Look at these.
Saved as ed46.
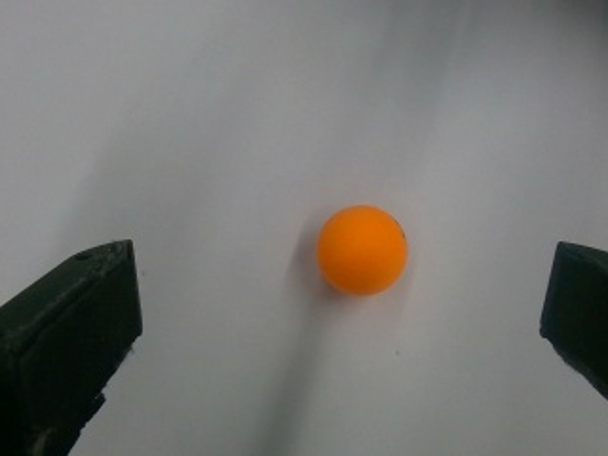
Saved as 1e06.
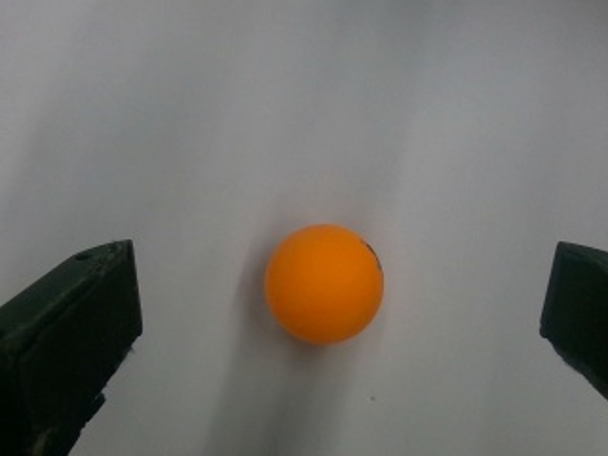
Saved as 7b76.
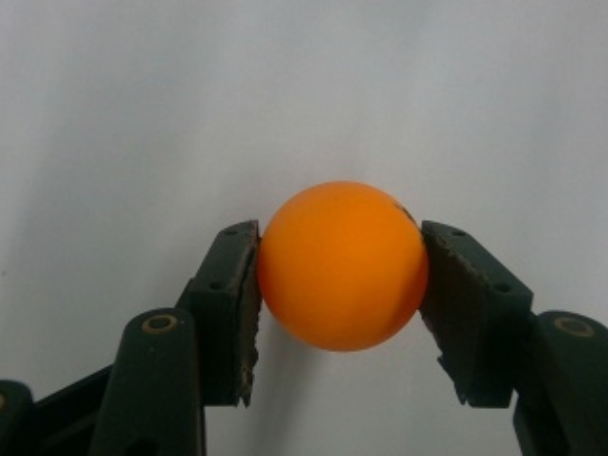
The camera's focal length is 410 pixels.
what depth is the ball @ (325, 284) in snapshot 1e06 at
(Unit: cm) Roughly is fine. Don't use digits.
thirteen centimetres
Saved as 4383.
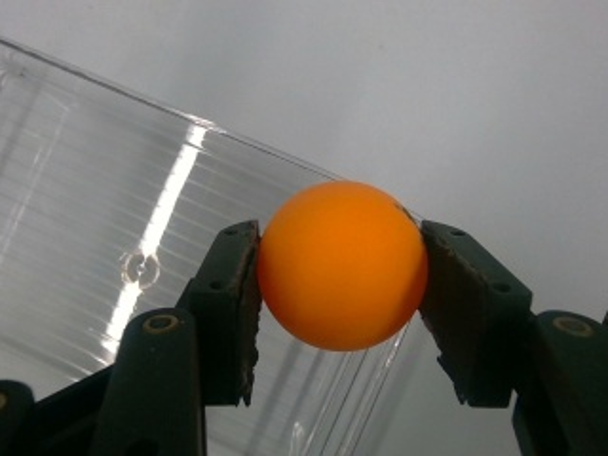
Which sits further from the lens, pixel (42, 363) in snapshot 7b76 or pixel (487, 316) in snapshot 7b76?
pixel (42, 363) in snapshot 7b76
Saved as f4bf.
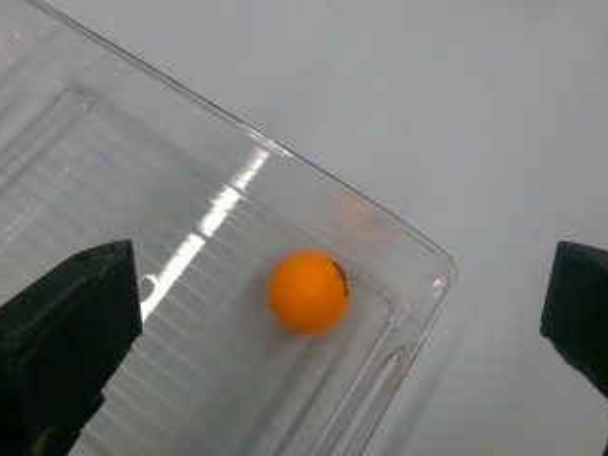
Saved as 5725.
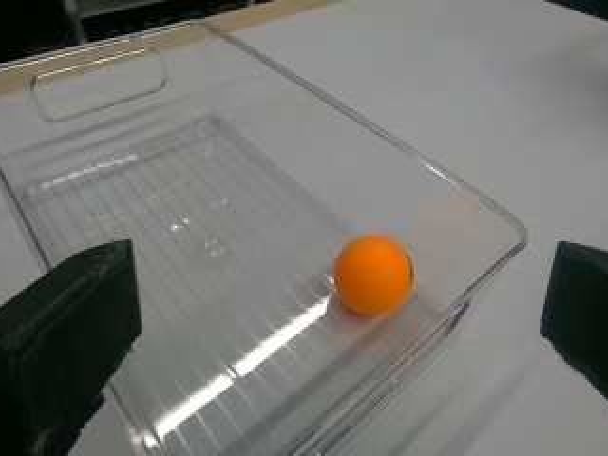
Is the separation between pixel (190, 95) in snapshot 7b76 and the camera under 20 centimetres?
yep
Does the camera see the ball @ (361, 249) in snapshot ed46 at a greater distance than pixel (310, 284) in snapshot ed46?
nope
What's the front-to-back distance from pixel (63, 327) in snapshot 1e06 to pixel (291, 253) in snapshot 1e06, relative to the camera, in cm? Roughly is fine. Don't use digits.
seven centimetres
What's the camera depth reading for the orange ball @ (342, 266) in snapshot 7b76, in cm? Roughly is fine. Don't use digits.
seven centimetres
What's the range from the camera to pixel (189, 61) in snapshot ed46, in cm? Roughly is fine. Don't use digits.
twenty-four centimetres
